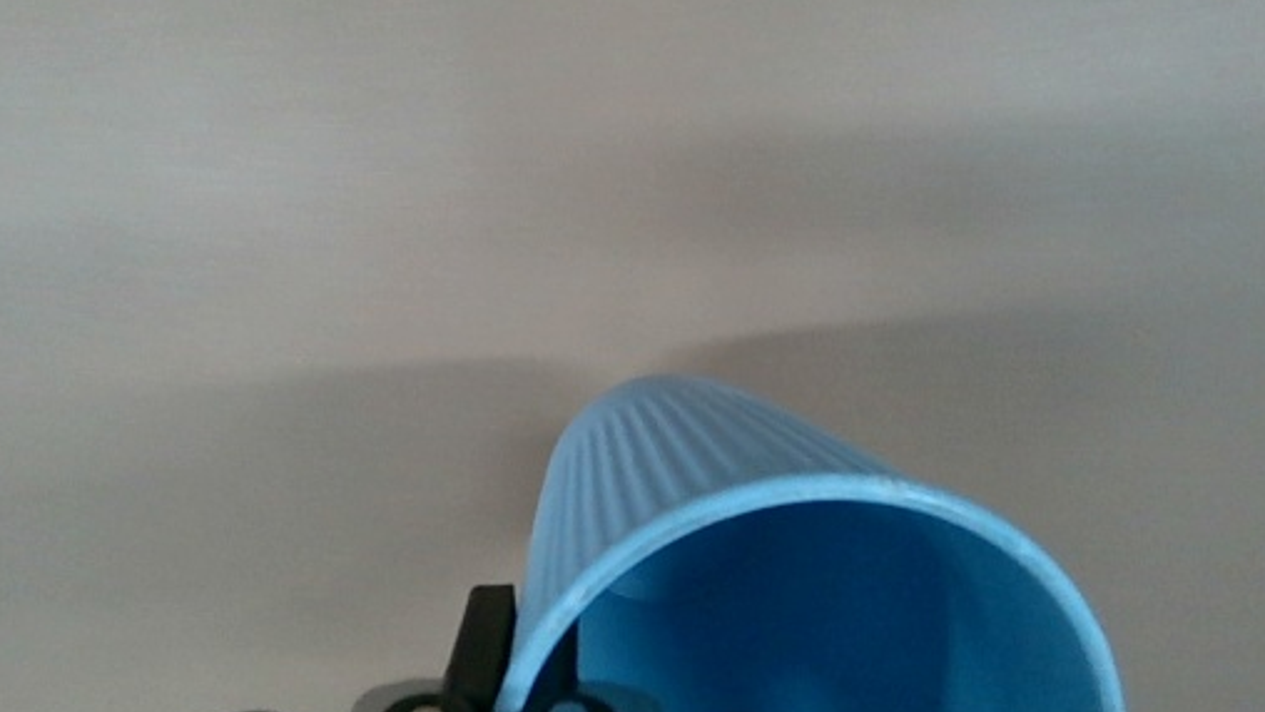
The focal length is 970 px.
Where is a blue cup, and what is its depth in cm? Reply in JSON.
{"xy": [740, 566], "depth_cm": 23.6}
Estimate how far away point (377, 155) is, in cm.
24.9
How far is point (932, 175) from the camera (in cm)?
25.3
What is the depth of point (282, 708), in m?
0.271
